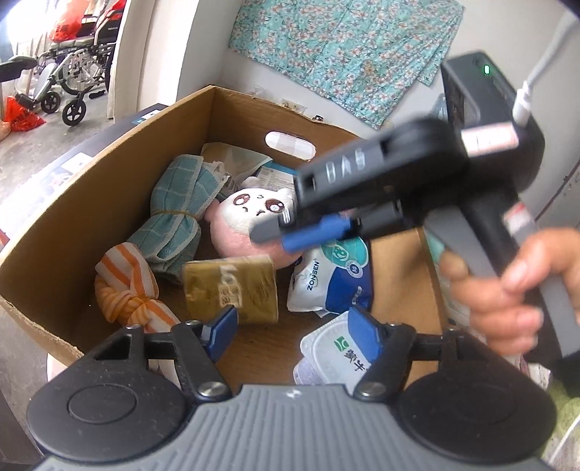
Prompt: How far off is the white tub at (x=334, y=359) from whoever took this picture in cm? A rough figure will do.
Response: 18 cm.

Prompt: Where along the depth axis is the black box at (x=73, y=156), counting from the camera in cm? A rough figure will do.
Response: 36 cm.

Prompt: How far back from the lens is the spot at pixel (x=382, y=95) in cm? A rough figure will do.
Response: 147 cm.

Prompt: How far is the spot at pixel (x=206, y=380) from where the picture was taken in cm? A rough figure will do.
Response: 6 cm.

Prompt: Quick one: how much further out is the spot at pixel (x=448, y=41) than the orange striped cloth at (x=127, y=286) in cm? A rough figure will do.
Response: 93 cm.

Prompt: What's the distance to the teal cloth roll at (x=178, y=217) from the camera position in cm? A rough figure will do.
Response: 24 cm.

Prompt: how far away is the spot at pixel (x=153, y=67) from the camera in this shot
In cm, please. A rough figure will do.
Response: 123 cm.

